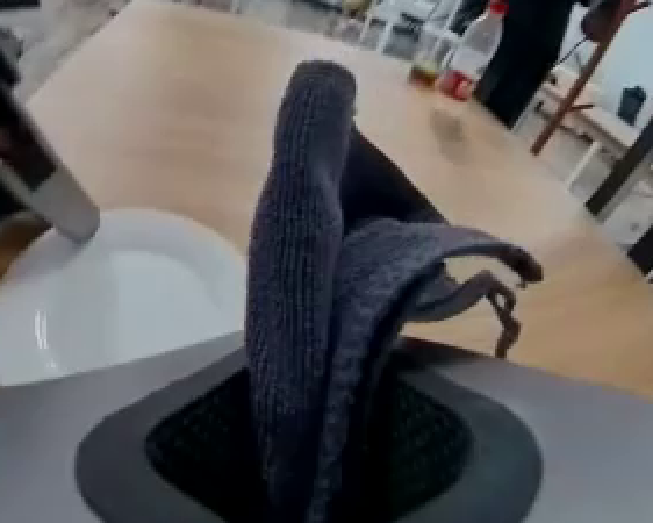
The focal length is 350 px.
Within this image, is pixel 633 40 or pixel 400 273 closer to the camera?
pixel 400 273

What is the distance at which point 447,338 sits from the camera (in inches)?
10.22

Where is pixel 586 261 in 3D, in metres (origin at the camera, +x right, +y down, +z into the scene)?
(0.332, 0.017, 0.406)

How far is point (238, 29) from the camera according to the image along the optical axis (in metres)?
0.555

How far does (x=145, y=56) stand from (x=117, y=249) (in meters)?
0.323

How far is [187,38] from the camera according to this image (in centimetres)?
45.1

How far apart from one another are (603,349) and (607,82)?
5402 millimetres

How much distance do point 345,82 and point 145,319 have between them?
17.3 cm

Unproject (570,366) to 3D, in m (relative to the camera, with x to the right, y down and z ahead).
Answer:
(0.207, 0.100, 0.280)

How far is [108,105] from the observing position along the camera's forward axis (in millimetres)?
291

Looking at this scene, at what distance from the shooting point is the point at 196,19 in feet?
1.707

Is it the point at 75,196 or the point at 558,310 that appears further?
the point at 558,310

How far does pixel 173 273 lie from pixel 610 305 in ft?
1.476

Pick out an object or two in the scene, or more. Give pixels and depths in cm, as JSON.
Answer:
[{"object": "cloth", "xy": [310, 228], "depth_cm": 8.1}]

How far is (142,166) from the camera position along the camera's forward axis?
0.261 metres

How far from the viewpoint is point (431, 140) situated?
1.585ft

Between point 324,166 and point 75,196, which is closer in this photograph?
point 324,166

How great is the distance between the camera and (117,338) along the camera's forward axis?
0.180 metres
